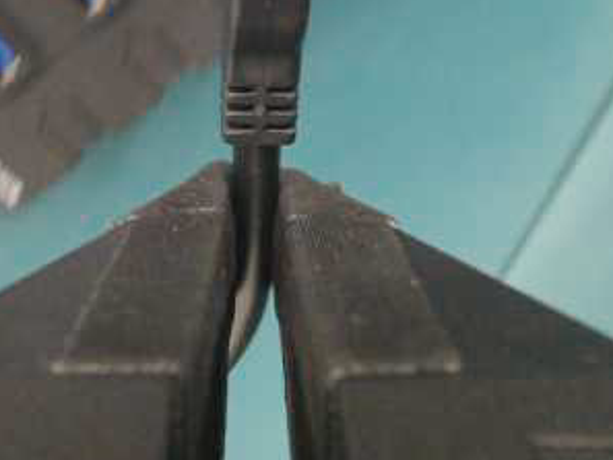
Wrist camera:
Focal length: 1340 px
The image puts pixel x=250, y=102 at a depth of 0.147m.
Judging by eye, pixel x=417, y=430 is 0.079m from the camera.
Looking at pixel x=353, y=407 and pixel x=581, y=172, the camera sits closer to pixel x=353, y=407.
